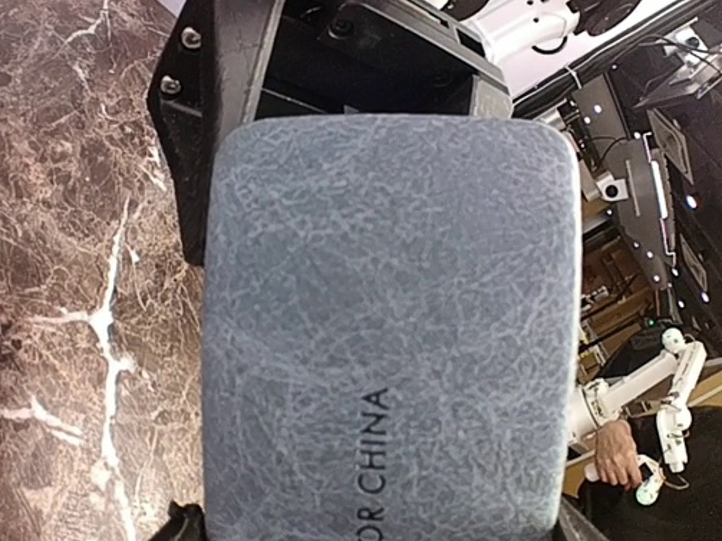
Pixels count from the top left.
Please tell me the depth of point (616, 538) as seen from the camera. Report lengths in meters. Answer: About 0.716 meters from the camera.
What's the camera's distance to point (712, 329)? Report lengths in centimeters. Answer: Estimated at 422.2 centimeters.
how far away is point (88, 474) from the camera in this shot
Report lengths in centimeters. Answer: Somewhere near 19.1 centimeters.
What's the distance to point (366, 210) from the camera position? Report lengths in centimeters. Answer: Looks like 7.8 centimeters.
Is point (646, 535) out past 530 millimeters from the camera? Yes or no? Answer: yes
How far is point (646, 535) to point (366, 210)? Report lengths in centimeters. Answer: Around 92.7 centimeters, point to point.
